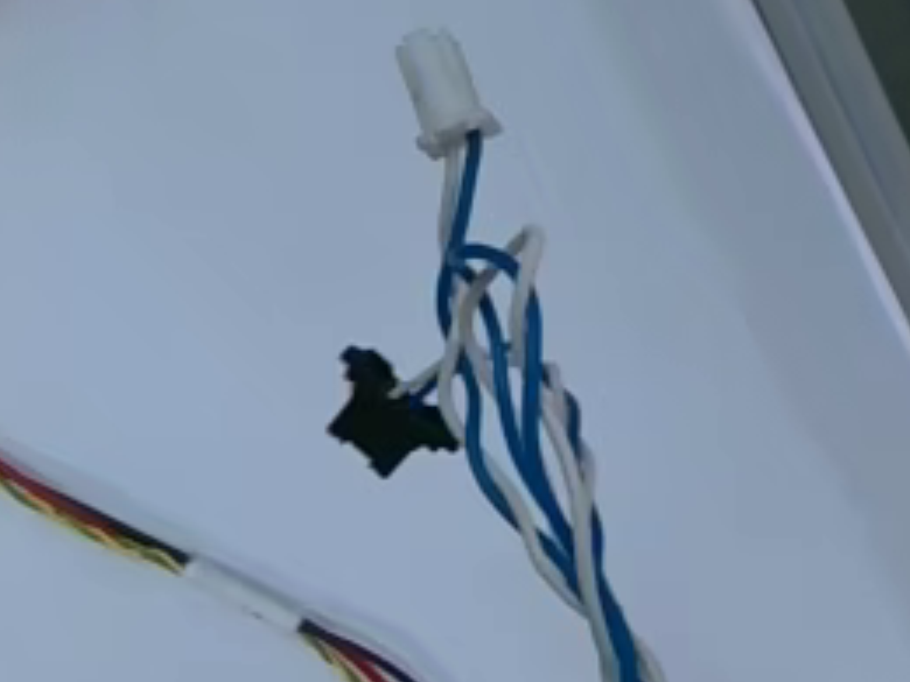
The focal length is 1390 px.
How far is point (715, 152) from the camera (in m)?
0.244
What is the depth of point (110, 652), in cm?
26.9
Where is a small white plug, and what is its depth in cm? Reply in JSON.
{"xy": [442, 92], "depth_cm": 24.3}
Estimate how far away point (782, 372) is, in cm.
25.1
